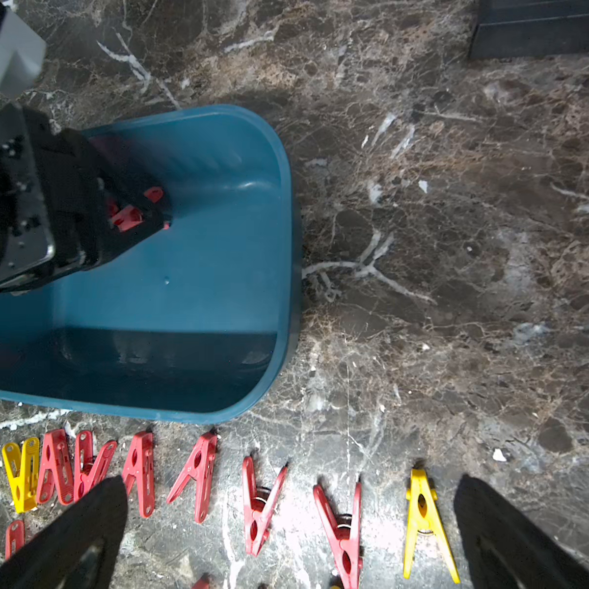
Toward the red clothespin seen at [200, 467], the pin seen at [137, 469] needs a camera-frame move of 5cm right, 1cm up and 1cm back.
Direction to move the gripper sideways, toward the yellow clothespin seen at [422, 510]: right.
